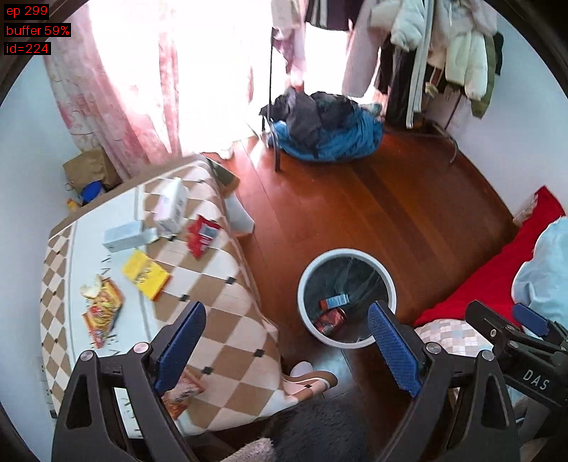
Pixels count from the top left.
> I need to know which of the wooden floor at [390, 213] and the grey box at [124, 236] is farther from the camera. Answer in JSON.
{"value": "wooden floor"}
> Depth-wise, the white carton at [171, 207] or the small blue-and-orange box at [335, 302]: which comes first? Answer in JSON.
{"value": "white carton"}
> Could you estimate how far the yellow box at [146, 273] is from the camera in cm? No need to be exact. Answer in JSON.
{"value_cm": 32}
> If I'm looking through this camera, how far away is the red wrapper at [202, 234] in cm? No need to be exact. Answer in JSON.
{"value_cm": 34}
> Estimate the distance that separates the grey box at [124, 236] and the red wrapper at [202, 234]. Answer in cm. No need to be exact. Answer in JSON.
{"value_cm": 17}
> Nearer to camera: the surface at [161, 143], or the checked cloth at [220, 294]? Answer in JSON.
{"value": "checked cloth at [220, 294]"}
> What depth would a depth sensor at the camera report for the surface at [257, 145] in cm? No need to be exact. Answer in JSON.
{"value_cm": 121}
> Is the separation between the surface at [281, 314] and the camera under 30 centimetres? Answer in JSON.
{"value": false}
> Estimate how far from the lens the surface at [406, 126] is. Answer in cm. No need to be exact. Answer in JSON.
{"value_cm": 88}
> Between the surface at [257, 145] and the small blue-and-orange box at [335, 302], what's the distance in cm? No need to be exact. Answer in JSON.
{"value_cm": 99}
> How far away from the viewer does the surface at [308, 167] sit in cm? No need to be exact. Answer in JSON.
{"value_cm": 111}
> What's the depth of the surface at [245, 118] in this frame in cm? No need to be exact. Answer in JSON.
{"value_cm": 109}
